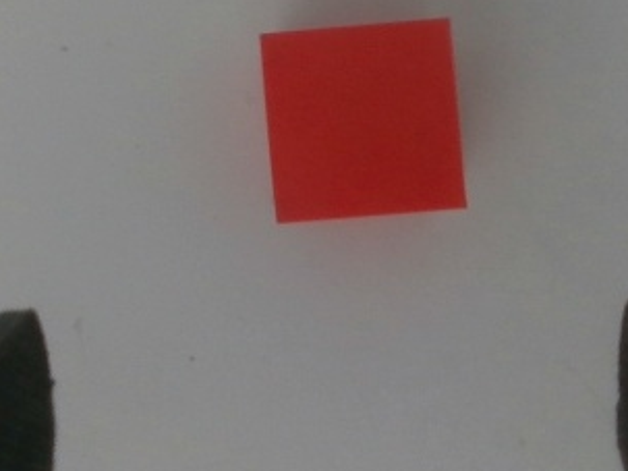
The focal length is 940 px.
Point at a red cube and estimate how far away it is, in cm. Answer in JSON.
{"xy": [361, 119], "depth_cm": 23.9}
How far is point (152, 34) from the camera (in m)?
0.292
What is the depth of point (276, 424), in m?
0.288
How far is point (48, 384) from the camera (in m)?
0.120
